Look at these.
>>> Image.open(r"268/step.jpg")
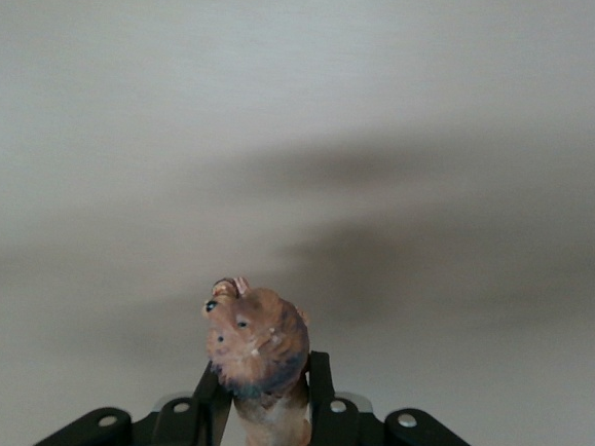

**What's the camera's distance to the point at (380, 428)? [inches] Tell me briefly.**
Close to 4.5 inches.

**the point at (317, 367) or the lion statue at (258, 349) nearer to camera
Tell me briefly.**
The nearer one is the lion statue at (258, 349).

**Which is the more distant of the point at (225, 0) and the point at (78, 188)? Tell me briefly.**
The point at (78, 188) lies farther out.

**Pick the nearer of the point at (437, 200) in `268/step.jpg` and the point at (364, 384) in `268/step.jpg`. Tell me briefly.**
That's the point at (437, 200) in `268/step.jpg`.

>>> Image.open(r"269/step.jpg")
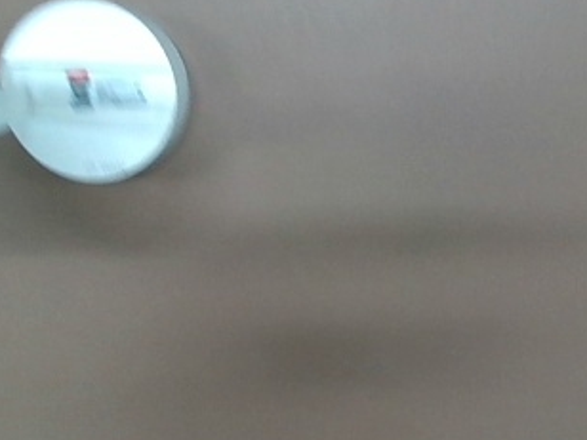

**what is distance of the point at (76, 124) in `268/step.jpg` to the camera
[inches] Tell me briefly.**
Around 10.0 inches.

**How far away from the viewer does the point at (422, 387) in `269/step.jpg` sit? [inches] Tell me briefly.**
Estimated at 21.8 inches.

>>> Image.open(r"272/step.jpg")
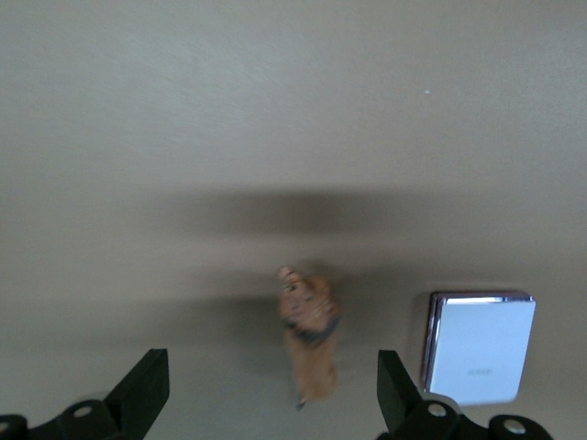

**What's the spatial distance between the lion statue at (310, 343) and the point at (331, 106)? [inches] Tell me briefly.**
~5.7 inches

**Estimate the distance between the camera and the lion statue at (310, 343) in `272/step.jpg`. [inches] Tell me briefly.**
7.7 inches.

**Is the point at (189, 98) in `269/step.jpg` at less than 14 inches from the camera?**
no

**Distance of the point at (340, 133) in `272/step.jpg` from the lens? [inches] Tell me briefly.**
Close to 9.0 inches.

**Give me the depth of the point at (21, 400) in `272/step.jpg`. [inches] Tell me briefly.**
10.0 inches from the camera.

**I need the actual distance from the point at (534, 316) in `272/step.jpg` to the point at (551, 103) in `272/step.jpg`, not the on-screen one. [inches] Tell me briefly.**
It's about 6.2 inches.

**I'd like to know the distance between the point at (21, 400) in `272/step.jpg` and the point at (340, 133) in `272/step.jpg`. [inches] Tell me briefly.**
My estimate is 11.5 inches.

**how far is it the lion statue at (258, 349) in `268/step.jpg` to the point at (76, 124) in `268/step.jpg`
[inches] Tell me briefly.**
That's roughly 8.4 inches.

